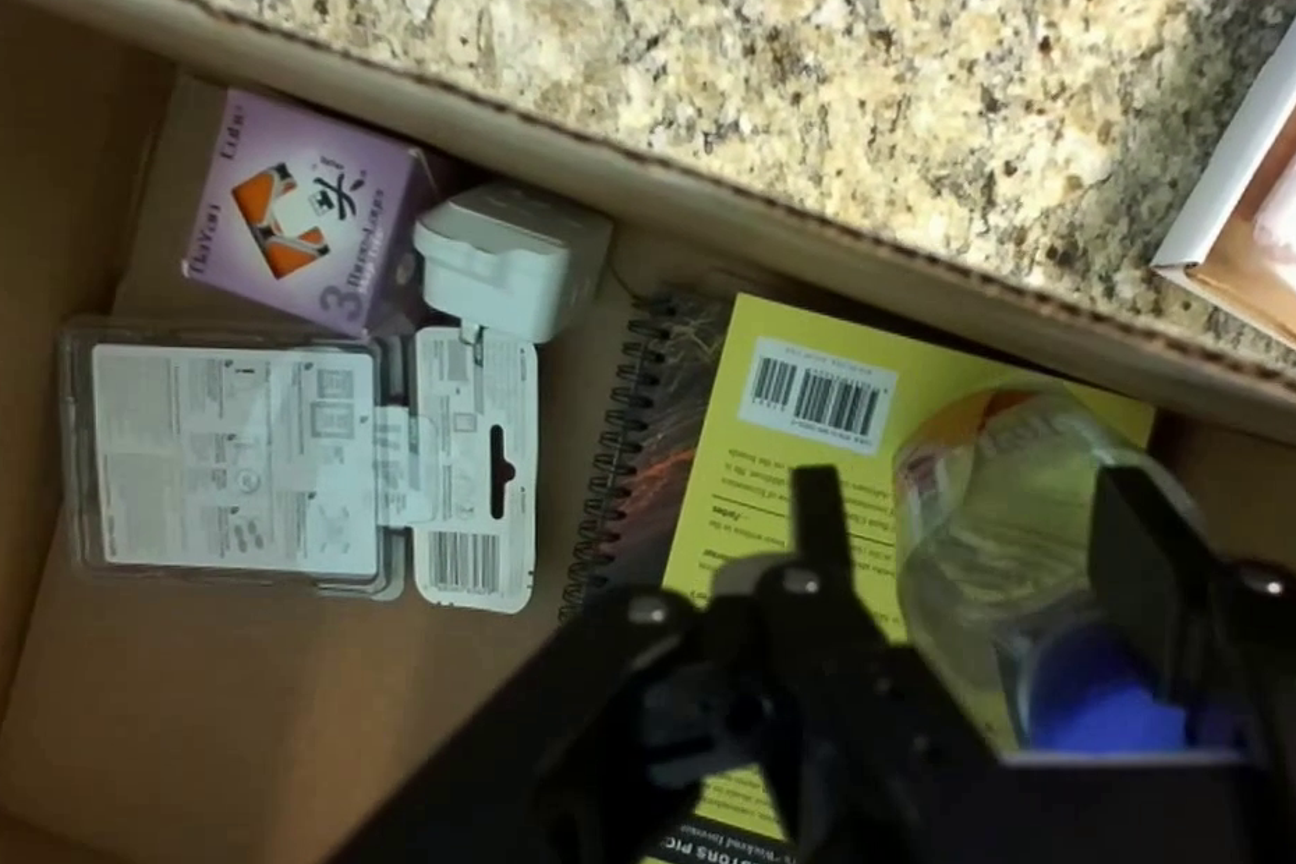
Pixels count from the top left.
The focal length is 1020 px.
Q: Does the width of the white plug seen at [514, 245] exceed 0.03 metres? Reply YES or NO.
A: YES
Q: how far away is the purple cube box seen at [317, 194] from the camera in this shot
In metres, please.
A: approx. 0.311 metres
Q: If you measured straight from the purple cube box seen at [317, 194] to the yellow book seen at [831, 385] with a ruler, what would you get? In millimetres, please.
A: approx. 168 millimetres
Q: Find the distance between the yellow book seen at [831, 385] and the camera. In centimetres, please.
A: approx. 32.7 centimetres
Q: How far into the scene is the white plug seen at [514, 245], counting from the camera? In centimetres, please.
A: approx. 31.2 centimetres
